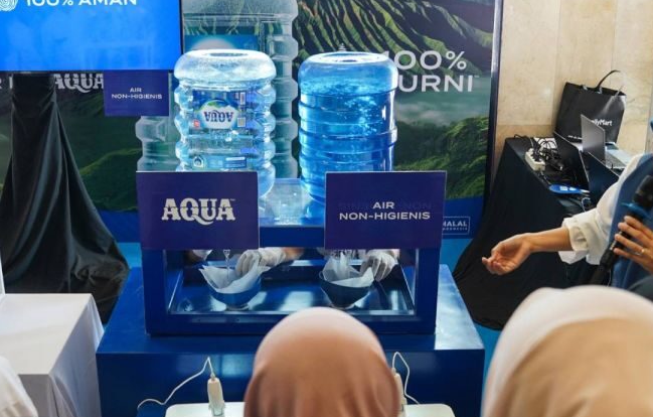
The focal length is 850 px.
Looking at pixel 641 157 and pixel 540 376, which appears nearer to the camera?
pixel 540 376

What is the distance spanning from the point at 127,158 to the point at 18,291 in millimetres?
1588

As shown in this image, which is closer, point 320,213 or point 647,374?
point 647,374

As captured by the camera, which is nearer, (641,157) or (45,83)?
(641,157)

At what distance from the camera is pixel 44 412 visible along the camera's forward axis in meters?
3.13

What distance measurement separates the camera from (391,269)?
126 inches

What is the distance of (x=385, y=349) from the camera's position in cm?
291

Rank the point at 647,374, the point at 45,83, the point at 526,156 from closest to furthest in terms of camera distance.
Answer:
the point at 647,374 → the point at 45,83 → the point at 526,156

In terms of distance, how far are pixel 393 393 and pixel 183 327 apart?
1.54m

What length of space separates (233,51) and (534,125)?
3310 mm

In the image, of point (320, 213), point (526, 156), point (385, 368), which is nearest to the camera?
point (385, 368)

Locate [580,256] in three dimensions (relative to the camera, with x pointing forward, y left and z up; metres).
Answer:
(3.28, -0.95, -0.18)

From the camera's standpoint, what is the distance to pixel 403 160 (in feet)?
21.0

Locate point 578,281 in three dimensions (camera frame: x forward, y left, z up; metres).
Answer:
(4.75, -1.37, -0.40)

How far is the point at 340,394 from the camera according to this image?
58.0 inches

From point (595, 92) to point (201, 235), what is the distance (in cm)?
412

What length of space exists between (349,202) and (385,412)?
121cm

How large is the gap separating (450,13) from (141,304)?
12.2 ft

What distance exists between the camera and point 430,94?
6.26 metres

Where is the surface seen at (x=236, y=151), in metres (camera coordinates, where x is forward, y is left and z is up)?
(3.37, 0.36, 0.23)

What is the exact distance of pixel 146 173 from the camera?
8.63ft

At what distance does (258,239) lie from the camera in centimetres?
275

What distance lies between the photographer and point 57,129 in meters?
4.97
